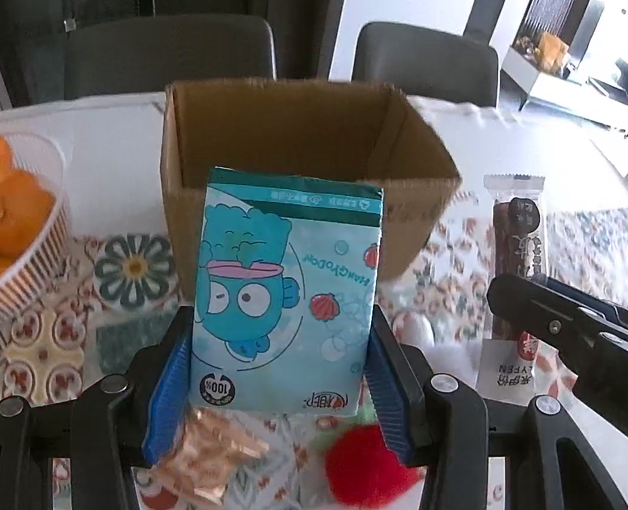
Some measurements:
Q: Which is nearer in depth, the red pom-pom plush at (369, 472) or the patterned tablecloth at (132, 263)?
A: The red pom-pom plush.
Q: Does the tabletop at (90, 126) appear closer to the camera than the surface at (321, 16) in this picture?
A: Yes.
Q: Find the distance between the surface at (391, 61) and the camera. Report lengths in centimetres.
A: 63.5 cm.
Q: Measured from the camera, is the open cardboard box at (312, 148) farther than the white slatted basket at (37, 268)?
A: Yes.
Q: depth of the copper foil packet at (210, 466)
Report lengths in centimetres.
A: 23.6 cm.
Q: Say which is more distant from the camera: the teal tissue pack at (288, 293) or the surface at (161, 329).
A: The surface at (161, 329).
